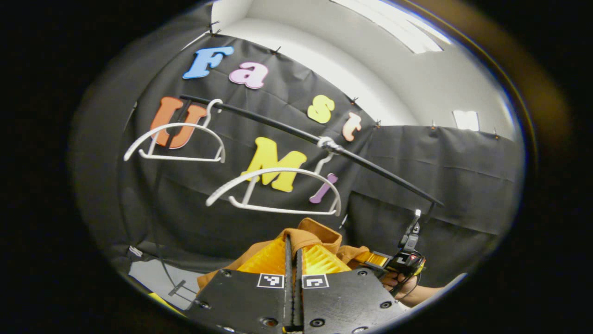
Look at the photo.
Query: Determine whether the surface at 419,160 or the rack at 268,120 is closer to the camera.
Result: rack at 268,120
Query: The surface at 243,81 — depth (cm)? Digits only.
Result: 65.9
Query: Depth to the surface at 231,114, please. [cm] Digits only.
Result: 67.4
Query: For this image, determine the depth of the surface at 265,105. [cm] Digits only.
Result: 74.8
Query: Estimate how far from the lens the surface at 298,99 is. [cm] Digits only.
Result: 81.4
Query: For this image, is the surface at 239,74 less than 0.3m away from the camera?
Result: no
